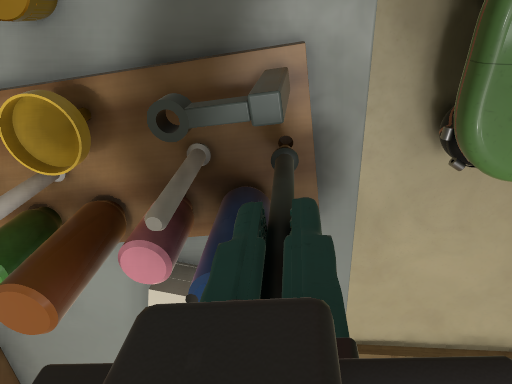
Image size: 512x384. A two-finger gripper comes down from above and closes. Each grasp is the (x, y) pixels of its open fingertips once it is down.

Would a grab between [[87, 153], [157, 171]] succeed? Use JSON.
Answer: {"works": false, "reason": "finger_hits_object"}

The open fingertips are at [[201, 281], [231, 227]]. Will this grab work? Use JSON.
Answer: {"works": false, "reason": "misses"}

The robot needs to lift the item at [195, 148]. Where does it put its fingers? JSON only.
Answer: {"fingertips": [[139, 183], [206, 206]]}

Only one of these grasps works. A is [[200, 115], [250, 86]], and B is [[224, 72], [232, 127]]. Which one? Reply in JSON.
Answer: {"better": "B", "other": "too_narrow"}

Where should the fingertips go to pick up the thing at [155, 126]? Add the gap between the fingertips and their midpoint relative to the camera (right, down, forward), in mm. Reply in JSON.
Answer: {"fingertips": [[220, 70], [229, 130]], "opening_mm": 34, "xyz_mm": [-17, -51, 198]}

